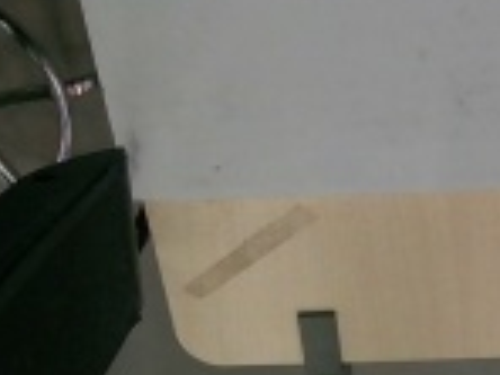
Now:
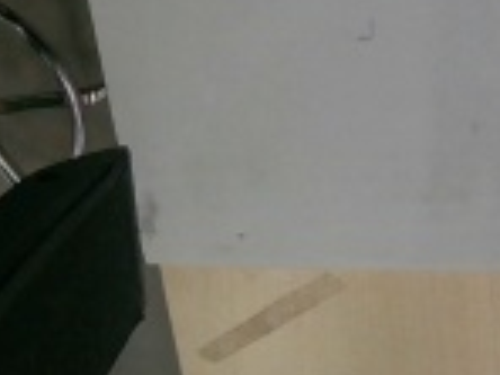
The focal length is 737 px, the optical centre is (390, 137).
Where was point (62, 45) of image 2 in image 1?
[47, 40]
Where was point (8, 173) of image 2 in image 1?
[3, 173]
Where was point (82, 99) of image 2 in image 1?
[68, 91]
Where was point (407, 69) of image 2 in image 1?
[357, 2]
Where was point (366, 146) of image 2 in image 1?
[325, 77]
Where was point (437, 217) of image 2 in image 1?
[394, 141]
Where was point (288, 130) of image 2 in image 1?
[255, 64]
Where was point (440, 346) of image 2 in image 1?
[408, 271]
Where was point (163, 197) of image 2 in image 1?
[145, 134]
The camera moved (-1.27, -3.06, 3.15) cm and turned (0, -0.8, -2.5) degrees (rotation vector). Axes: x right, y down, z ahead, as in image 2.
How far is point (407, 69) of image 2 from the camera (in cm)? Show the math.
Same point in image 1: (357, 2)
Lens distortion: small
Without the rotation = (357, 2) rotated by (0, 0.8, 2.5) degrees = (373, 1)
Parallax in y = 1 − 69 = -68 px
Pixels from centre = 1 − 137 = -136 px
Depth = (focal length × move down − pixels from centre × move ahead) / parallax = (737 × (-3.06) − (-136) × 3.15) / (-68) = (-2255.22 − (-428.4)) / (-68) = -1826.82 / (-68) = 26.9 cm
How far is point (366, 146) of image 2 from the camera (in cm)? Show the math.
Same point in image 1: (325, 77)
Lens distortion: small
Without the rotation = (325, 77) rotated by (0, 0.8, 2.5) degrees = (338, 75)
Parallax in y = 75 − 146 = -71 px
Pixels from centre = 75 − 137 = -62 px
Depth = (focal length × move down − pixels from centre × move ahead) / parallax = (737 × (-3.06) − (-62) × 3.15) / (-71) = (-2255.22 − (-195.3)) / (-71) = -2059.92 / (-71) = 29.0 cm
